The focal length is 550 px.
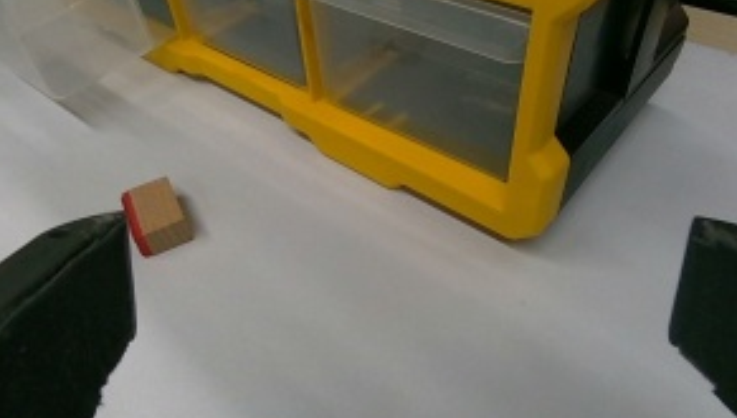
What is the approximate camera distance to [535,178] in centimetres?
21.0

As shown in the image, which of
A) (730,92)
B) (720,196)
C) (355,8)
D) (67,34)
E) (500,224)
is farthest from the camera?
(730,92)

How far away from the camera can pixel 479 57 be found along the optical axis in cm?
21.0

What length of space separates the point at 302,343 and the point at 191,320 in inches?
1.97

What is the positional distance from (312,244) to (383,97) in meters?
0.078

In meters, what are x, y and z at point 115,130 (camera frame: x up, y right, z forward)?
(0.048, -0.156, 0.330)

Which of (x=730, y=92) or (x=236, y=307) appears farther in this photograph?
(x=730, y=92)

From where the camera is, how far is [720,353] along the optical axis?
8.1 cm

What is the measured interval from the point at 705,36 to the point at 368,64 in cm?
26.7

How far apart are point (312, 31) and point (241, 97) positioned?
9.7cm

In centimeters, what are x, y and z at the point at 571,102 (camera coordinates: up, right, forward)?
(4.1, 7.8, 21.3)

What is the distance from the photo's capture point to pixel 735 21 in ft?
1.292

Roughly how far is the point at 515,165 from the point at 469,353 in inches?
2.93

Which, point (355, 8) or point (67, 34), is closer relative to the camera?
point (355, 8)

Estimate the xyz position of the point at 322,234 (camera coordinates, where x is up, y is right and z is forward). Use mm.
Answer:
(-12, -22, 262)

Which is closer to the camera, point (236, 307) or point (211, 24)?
point (236, 307)

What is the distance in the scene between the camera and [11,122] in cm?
34.3

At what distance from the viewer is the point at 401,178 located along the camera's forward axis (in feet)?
0.875

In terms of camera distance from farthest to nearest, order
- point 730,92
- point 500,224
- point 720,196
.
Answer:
1. point 730,92
2. point 720,196
3. point 500,224

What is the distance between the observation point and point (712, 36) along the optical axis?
379 mm

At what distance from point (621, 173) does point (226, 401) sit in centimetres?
21.5

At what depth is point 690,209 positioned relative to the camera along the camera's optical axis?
0.263m

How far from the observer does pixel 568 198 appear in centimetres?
24.4
